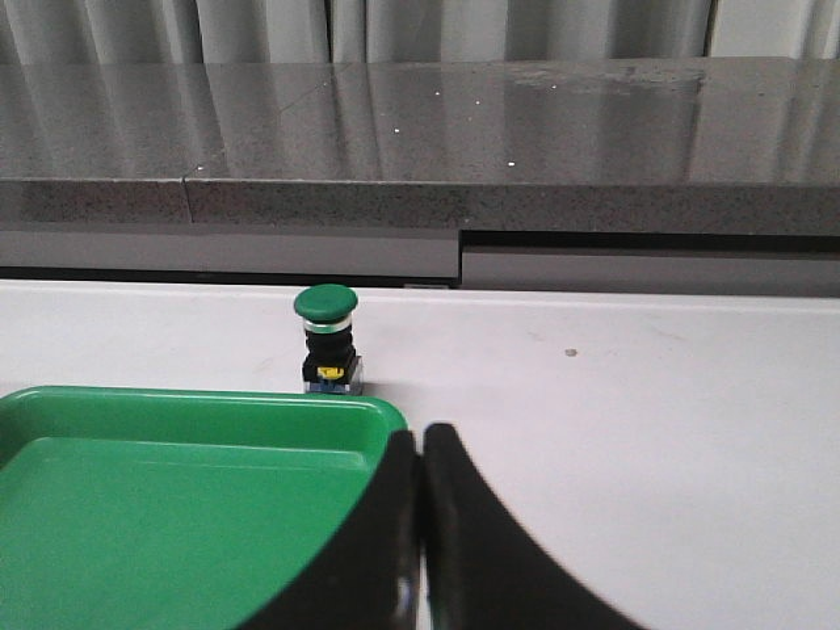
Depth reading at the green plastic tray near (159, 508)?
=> Maybe 0.343 m.
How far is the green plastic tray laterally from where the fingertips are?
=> 0.139 m left or so.
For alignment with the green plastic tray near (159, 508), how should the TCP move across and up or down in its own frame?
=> The gripper should go 0.139 m left and 0.152 m down.
